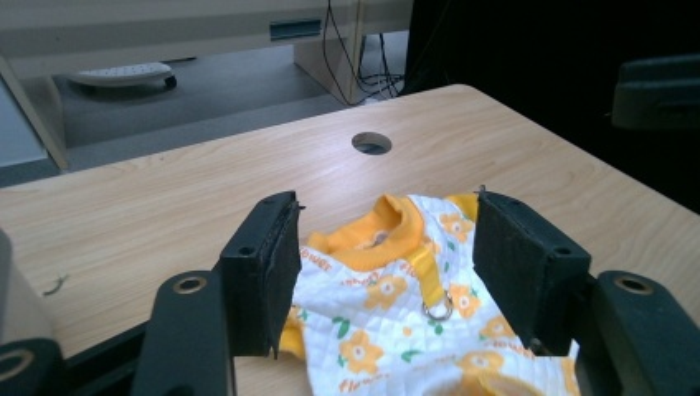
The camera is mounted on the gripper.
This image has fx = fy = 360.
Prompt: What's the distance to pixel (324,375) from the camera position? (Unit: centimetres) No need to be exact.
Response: 21cm

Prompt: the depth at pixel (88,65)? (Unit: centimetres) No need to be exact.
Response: 103cm

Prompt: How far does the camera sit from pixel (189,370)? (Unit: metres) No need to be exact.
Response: 0.05m

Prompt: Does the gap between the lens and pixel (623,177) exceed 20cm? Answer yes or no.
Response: yes

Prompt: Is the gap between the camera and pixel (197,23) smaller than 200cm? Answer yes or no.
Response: yes

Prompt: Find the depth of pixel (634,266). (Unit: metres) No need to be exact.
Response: 0.32m

